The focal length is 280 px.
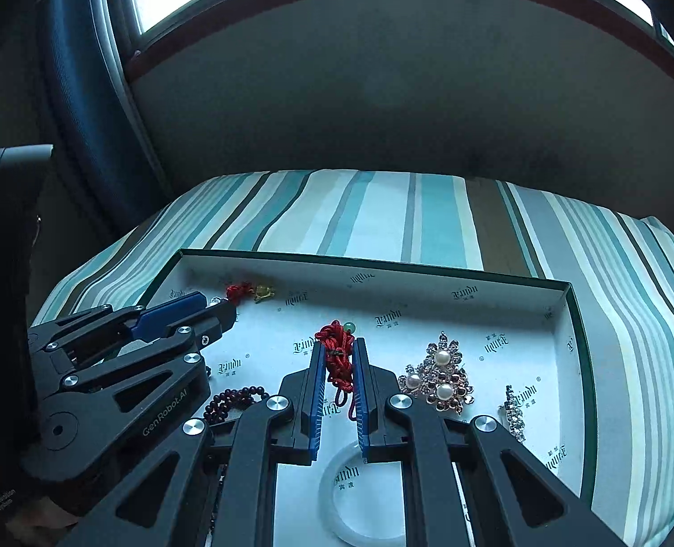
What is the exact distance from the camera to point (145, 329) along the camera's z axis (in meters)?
0.122

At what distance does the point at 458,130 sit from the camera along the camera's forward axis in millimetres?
477

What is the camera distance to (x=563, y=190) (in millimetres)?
469

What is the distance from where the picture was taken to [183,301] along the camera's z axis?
0.488 feet

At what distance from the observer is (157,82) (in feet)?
1.657

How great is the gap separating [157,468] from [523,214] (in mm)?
367

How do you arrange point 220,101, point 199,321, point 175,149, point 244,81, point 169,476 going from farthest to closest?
point 175,149 → point 220,101 → point 244,81 → point 199,321 → point 169,476

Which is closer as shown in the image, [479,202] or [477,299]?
[477,299]

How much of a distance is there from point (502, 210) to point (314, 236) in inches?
8.67

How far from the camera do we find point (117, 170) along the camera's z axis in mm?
538

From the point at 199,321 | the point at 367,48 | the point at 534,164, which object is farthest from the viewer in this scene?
the point at 534,164

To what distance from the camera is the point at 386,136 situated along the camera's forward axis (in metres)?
0.538

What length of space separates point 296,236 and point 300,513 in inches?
9.26

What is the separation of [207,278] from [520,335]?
0.266 m

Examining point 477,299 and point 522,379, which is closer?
point 522,379

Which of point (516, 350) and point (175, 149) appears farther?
point (175, 149)

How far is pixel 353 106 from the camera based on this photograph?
1.651 feet

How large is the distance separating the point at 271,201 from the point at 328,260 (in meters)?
0.213

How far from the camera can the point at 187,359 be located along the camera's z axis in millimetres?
88

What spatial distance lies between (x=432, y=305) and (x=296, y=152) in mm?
568

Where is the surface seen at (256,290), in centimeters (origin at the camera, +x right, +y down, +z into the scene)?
(-6.6, 1.4, 21.8)

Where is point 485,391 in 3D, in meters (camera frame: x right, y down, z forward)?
(0.090, 0.070, 0.137)

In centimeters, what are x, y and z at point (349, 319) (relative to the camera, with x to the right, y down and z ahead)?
(0.9, 3.2, 19.1)
